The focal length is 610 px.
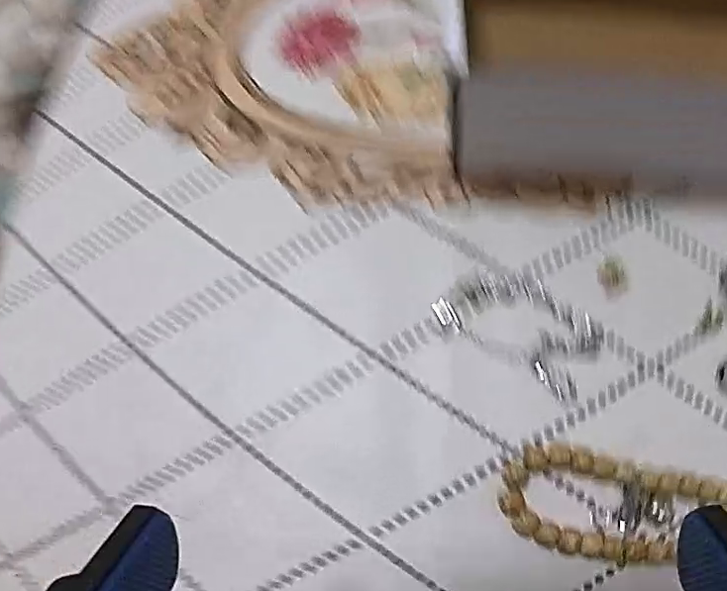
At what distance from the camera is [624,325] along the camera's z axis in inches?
8.84

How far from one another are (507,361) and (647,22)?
20.5 centimetres

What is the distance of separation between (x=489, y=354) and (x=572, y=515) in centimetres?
6.9

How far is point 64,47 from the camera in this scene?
357mm

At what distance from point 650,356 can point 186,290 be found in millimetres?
193

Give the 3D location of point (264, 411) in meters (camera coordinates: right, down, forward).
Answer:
(-0.039, 0.044, 0.231)

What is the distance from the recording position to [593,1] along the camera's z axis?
0.921ft

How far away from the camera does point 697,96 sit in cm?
18.5

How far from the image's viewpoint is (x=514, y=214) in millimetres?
247

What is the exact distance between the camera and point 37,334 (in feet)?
0.843

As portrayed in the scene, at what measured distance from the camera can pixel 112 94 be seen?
0.999 ft

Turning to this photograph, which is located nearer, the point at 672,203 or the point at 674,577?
the point at 674,577

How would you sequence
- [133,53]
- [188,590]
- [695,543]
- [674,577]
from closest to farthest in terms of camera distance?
1. [695,543]
2. [674,577]
3. [188,590]
4. [133,53]

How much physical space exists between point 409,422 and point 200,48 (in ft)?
0.751

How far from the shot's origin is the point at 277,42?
11.84 inches

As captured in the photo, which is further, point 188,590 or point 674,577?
point 188,590

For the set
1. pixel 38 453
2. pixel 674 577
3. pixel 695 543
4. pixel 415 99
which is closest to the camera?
pixel 695 543

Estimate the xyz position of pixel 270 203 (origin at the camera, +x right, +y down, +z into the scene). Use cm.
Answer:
(-4.1, -4.0, 26.4)

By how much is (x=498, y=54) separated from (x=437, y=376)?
0.161 m

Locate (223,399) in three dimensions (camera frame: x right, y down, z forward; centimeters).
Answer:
(-5.6, 4.0, 23.5)

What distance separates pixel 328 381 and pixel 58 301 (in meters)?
0.137

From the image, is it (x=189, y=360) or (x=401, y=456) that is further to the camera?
(x=189, y=360)

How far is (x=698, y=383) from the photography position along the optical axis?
212 millimetres
